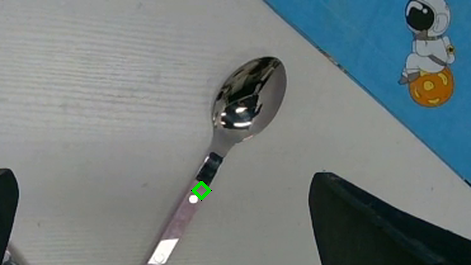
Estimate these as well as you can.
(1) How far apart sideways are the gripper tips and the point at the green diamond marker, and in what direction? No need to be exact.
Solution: About 18 mm right.
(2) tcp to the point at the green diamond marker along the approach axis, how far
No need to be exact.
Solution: About 99 mm, forward only.
